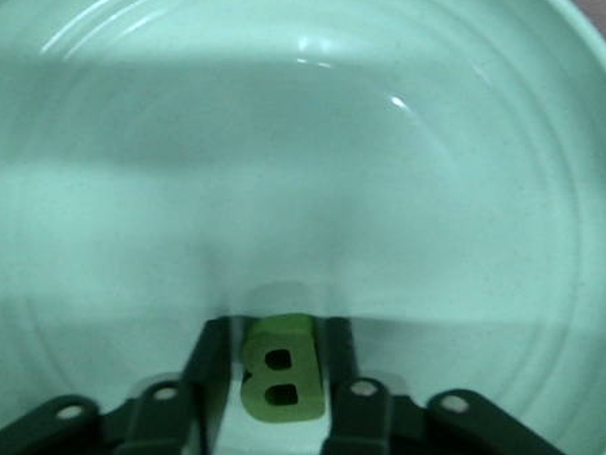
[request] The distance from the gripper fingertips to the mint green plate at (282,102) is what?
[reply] 3.1 in.
